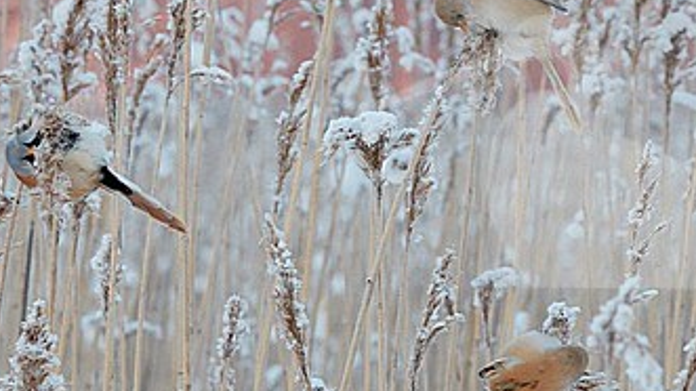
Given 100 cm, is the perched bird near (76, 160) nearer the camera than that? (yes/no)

no

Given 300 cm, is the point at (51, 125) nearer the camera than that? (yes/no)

yes

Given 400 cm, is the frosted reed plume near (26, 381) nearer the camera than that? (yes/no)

yes

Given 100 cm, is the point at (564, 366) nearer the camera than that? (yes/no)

no

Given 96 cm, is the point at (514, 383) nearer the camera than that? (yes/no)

no

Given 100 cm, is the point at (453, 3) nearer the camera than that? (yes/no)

no

